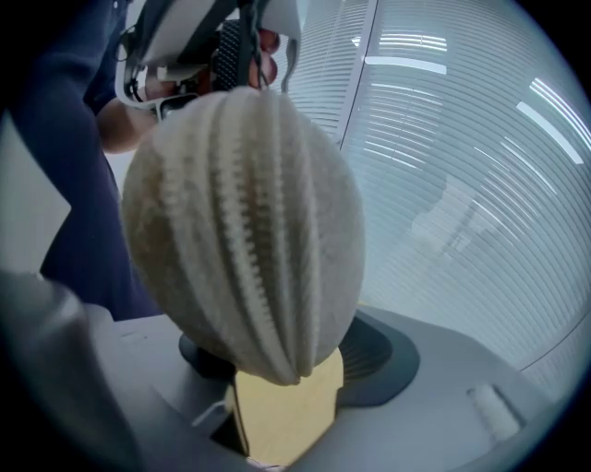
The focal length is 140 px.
depth excess of point (374, 252) over point (394, 179) (centimetres): 10.5
depth excess of point (350, 155) over point (406, 125) (centimetres): 14.6
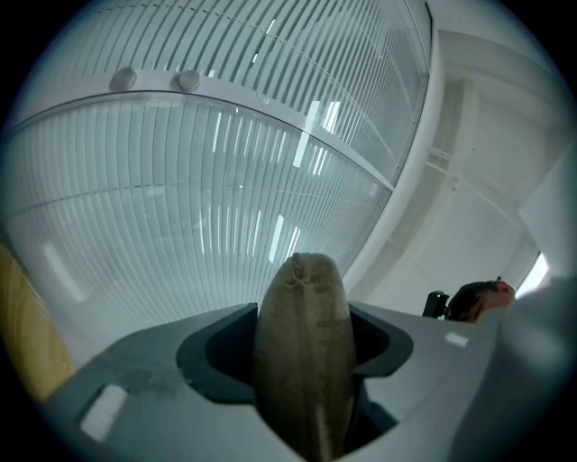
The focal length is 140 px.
depth excess of point (274, 203) over point (220, 167) (centimetres): 12.6
